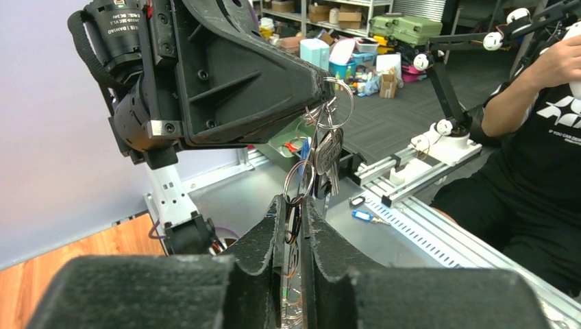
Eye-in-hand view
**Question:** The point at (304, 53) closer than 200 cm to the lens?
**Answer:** Nope

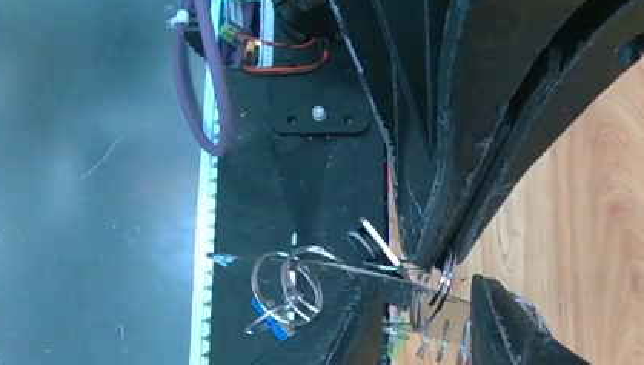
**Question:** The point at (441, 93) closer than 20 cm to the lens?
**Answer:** Yep

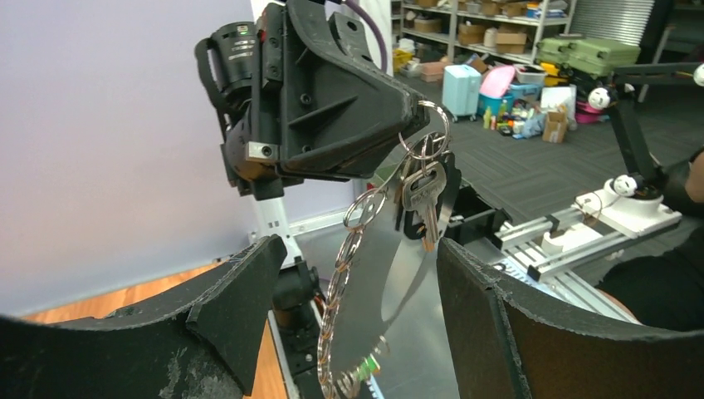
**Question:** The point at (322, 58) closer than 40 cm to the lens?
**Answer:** Yep

